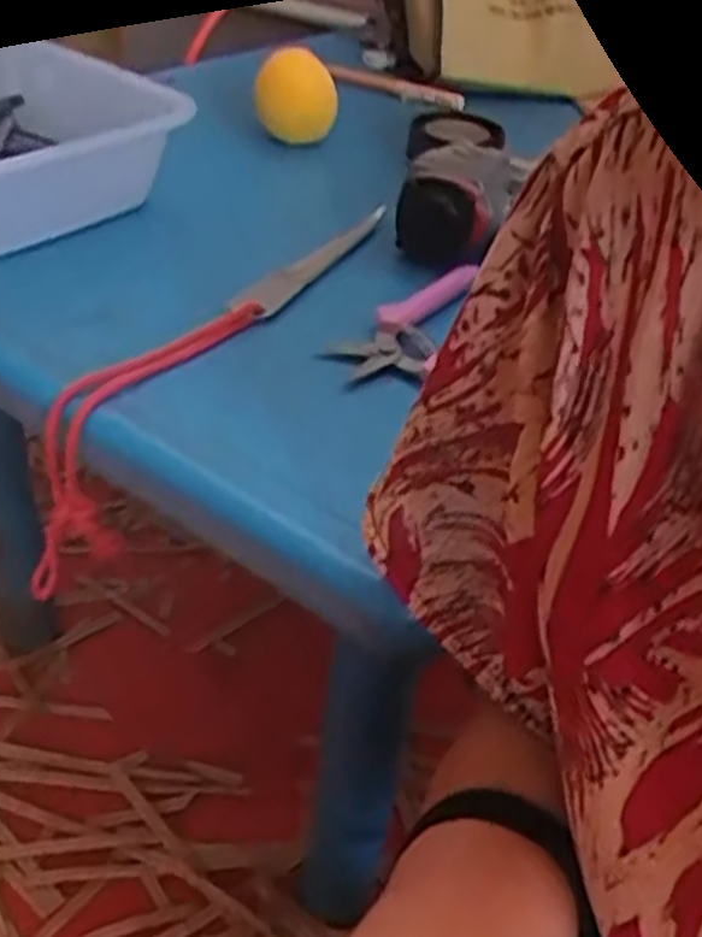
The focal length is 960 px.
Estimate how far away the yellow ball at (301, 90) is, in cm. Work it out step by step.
Endpoints: (295, 45), (295, 146)
Physical size ≈ 8.7 cm
Size in the image = 146 − 45 = 101 px
Distance from the camera = focal length × physical size ÷ size in the image = 960 × 8.7 ÷ 101 = 82.7 cm
